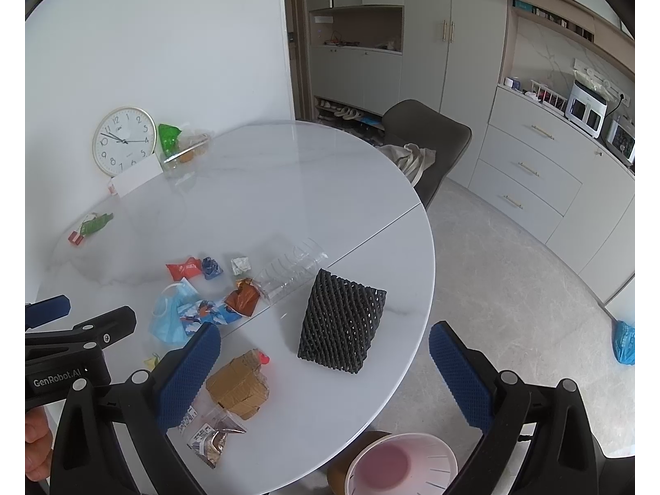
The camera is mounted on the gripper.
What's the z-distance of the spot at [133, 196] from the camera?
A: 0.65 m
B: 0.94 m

A: 0.65 m

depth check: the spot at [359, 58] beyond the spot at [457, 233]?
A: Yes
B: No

A: Yes

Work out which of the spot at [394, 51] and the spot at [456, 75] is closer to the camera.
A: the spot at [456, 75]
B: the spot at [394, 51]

A: the spot at [456, 75]

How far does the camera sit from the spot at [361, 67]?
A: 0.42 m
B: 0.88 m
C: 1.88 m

C: 1.88 m

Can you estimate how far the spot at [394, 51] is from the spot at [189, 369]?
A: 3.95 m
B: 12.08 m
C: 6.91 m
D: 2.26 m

D: 2.26 m

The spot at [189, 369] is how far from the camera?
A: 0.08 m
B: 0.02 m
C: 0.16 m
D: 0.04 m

A: 0.08 m

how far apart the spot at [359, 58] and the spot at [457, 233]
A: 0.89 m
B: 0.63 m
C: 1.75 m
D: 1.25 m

C: 1.75 m

